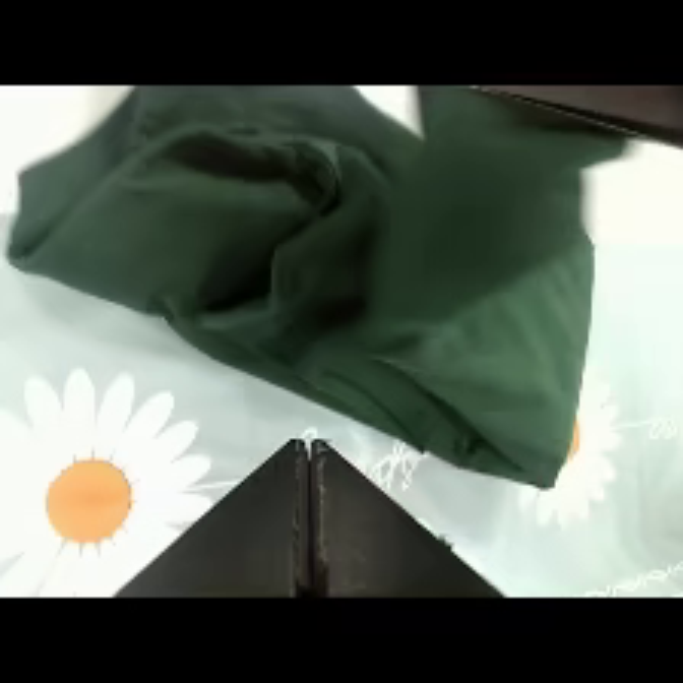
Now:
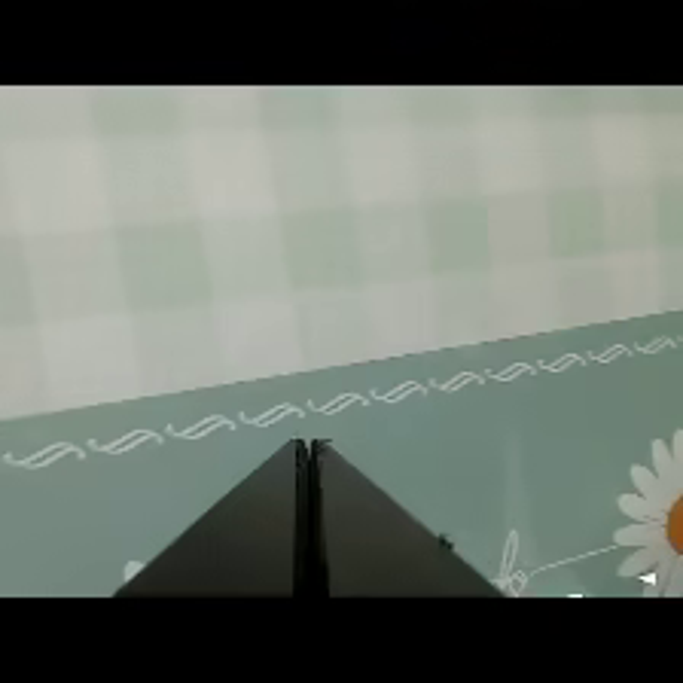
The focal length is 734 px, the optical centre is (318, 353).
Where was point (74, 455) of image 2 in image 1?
out of view
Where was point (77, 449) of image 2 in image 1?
out of view
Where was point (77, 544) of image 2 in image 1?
out of view
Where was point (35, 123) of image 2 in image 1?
out of view
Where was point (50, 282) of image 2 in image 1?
out of view
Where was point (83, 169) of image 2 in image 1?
out of view
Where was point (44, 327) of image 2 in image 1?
out of view
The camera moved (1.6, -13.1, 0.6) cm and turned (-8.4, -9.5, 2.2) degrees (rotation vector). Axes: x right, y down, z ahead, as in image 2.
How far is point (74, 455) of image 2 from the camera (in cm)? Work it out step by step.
Match in image 1: out of view, so can't triangulate
Depth by eye ≈ 32.3 cm
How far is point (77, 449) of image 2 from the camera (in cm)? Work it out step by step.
Match in image 1: out of view, so can't triangulate
Depth by eye ≈ 32.3 cm
